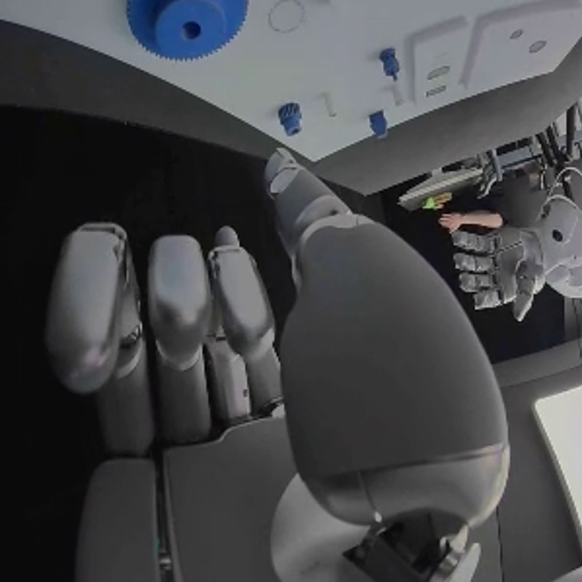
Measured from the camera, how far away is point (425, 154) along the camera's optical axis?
506 mm

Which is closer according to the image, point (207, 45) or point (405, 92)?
point (207, 45)

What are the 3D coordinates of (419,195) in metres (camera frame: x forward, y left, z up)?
(1.639, -0.897, 0.521)

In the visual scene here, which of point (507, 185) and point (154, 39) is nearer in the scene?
point (154, 39)

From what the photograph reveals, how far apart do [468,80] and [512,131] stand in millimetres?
420

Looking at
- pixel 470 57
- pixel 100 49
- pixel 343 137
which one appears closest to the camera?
pixel 100 49

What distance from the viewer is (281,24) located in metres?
0.130

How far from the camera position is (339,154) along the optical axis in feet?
1.311

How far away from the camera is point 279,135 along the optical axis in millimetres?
272

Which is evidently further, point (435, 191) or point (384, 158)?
point (435, 191)

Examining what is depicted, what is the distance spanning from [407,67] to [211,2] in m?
0.193

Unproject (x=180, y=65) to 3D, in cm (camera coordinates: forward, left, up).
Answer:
(13.6, 7.4, 11.7)

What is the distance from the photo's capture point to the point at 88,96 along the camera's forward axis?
0.411 ft

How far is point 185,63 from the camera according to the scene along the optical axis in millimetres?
137

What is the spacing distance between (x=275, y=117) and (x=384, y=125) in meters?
0.133

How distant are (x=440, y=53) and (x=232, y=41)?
17.6cm

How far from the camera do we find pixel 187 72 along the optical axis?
14.6 centimetres

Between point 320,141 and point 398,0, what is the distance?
199 millimetres

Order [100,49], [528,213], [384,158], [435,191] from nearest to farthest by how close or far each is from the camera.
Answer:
[100,49] → [384,158] → [528,213] → [435,191]

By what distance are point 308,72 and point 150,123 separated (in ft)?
0.450

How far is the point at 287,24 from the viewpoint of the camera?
13.1 centimetres

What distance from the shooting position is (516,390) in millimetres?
2001

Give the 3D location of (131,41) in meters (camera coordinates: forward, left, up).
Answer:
(0.104, 0.091, 0.110)
